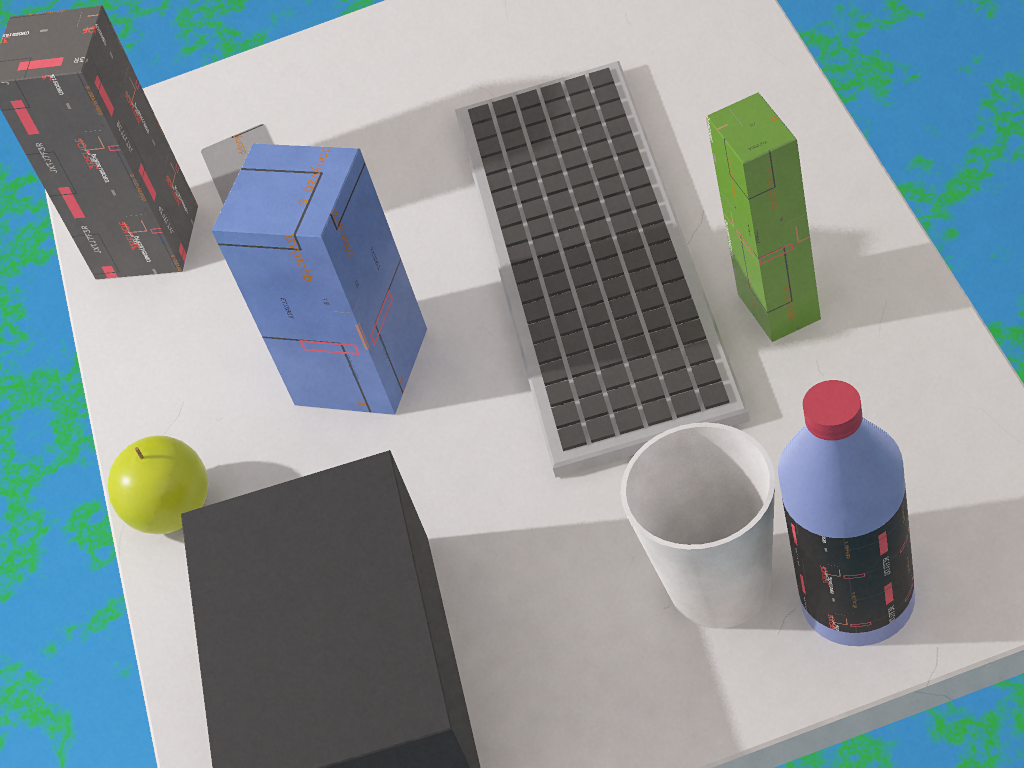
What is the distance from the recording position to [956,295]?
1278mm

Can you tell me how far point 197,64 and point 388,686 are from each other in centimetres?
204.7

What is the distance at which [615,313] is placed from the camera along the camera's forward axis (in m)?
1.307

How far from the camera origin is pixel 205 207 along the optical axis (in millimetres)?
1484

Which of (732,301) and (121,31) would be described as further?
(121,31)

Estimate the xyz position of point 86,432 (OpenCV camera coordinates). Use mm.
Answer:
(-554, 63, 2532)

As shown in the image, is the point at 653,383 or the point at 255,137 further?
the point at 255,137

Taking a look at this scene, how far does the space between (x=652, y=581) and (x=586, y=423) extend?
12.2 cm

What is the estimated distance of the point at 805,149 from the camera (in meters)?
1.390

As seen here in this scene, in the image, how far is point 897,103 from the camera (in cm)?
259.9

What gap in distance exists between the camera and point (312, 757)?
3.435ft

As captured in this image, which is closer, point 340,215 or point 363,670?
point 363,670

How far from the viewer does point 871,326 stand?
4.188 feet

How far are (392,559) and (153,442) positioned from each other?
0.753ft

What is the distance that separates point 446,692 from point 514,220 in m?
0.426

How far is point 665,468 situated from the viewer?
1138 millimetres

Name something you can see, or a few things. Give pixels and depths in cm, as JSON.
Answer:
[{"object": "box", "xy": [95, 142], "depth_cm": 134.3}]

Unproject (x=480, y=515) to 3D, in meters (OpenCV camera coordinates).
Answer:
(-0.020, 0.084, 1.246)
